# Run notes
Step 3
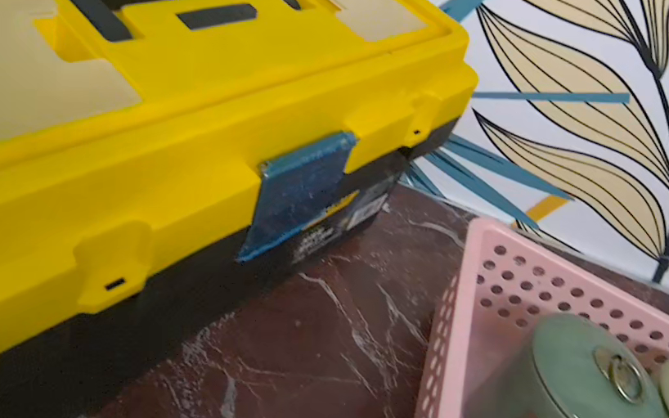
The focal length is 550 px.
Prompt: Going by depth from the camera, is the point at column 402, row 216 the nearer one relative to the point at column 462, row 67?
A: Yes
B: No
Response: B

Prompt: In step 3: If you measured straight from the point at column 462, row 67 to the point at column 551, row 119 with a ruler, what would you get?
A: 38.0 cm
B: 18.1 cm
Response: B

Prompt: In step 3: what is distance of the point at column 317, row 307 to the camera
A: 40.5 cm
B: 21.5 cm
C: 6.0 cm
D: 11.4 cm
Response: A

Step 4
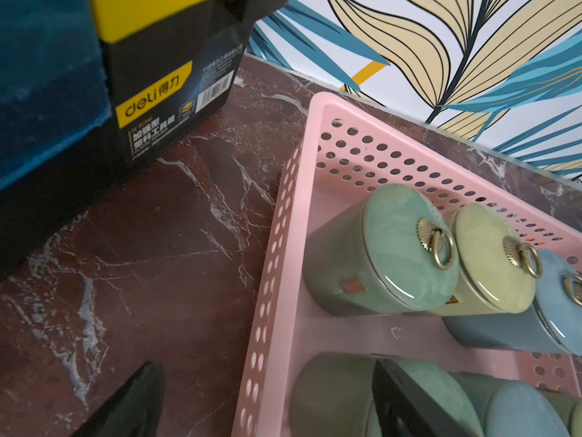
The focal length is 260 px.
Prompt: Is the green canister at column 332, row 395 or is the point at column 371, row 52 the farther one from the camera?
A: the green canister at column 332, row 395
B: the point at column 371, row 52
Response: B

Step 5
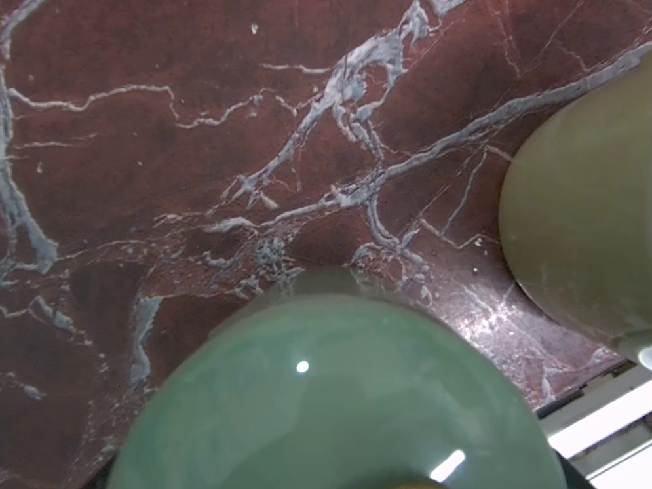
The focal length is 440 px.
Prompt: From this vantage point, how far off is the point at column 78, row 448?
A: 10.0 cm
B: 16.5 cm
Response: B

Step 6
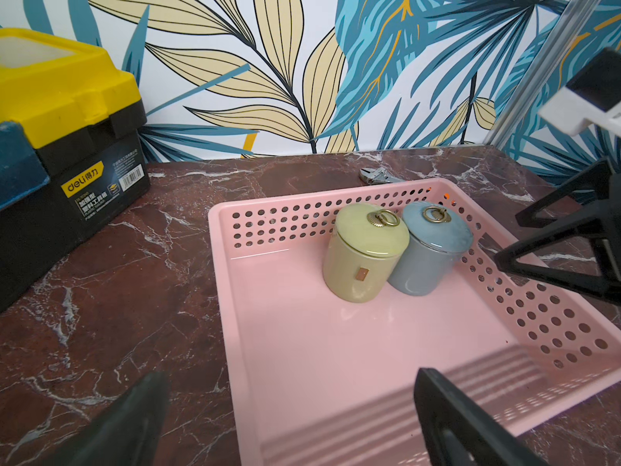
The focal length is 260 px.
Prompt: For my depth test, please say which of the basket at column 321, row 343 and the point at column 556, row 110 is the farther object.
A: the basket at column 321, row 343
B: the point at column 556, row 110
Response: A

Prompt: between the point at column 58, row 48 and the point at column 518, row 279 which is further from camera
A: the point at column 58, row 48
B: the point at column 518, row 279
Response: B

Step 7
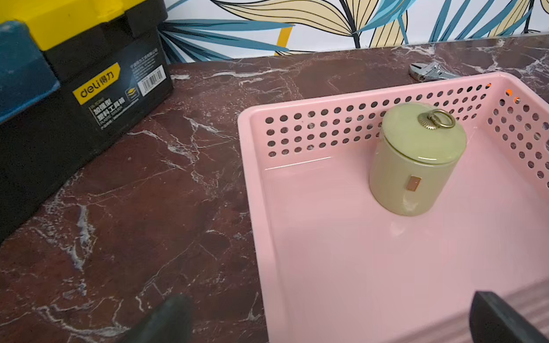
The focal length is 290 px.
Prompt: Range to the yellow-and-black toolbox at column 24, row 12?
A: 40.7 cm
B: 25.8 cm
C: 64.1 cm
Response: B

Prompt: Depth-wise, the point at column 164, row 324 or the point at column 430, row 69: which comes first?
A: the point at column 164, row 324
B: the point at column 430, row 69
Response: A

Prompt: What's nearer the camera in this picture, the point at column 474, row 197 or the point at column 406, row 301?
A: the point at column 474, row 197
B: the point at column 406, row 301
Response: B

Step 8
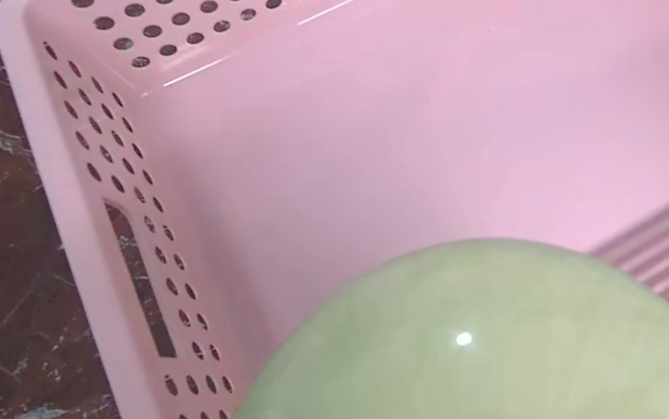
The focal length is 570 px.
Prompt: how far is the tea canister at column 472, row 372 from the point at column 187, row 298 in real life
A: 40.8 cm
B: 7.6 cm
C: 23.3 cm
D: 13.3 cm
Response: C

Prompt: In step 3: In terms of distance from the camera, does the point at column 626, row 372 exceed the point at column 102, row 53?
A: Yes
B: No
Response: A

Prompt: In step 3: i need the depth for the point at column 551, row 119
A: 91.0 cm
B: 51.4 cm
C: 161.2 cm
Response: B

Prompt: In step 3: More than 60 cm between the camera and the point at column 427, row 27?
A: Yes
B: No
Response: B

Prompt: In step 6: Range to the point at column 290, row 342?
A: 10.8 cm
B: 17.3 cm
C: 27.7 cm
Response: C

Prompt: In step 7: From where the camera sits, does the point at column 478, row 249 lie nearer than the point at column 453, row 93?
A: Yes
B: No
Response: A

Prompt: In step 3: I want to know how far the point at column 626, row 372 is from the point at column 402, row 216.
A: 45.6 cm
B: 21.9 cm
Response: B

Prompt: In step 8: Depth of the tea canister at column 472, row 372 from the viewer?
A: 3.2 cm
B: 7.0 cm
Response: B

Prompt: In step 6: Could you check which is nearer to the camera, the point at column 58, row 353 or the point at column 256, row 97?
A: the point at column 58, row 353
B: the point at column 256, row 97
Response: A

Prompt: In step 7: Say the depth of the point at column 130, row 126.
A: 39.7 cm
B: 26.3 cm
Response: A

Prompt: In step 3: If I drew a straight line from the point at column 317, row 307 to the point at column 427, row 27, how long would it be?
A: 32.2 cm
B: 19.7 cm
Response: B

